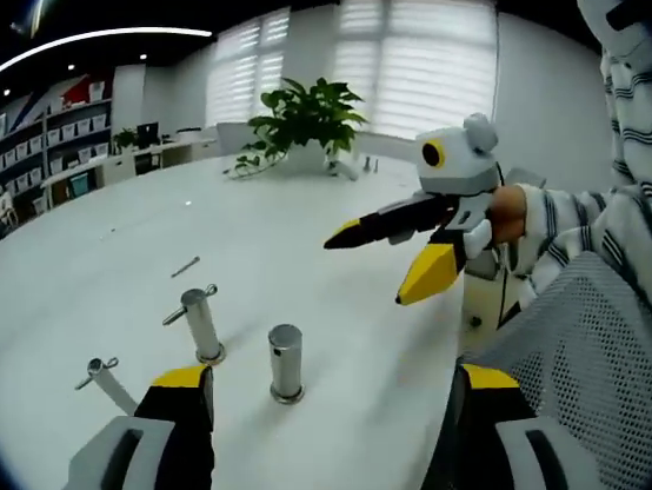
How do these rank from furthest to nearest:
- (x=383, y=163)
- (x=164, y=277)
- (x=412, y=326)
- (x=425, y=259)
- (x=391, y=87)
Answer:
1. (x=391, y=87)
2. (x=383, y=163)
3. (x=164, y=277)
4. (x=412, y=326)
5. (x=425, y=259)

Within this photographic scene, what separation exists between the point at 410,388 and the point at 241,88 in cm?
389.3

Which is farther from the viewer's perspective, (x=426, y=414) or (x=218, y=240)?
(x=218, y=240)

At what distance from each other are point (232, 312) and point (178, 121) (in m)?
5.354

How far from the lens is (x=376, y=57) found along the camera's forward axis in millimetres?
1986

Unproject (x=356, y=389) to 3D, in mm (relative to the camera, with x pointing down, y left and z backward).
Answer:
(113, -24, -172)

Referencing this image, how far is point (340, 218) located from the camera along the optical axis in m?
0.496

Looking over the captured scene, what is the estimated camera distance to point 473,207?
0.570 feet

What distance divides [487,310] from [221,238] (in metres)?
1.819

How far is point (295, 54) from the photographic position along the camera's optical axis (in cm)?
238.2

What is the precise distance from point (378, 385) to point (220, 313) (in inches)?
6.50

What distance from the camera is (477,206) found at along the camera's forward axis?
17.2cm

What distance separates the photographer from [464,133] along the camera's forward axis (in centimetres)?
18.6

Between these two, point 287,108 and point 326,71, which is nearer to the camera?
point 287,108

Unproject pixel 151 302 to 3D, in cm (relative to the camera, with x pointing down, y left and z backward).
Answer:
(6.0, 19.7, -22.5)

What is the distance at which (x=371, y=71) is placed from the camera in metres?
2.072

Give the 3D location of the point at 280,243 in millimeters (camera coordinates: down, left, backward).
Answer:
(-3, 69, -378)

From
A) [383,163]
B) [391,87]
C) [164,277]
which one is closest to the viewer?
[164,277]

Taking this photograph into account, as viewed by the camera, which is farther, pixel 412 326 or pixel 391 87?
pixel 391 87

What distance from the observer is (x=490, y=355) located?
170mm

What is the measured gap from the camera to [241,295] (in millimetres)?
260

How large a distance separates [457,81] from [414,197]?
2.354 metres

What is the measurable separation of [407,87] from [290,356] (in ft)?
8.404
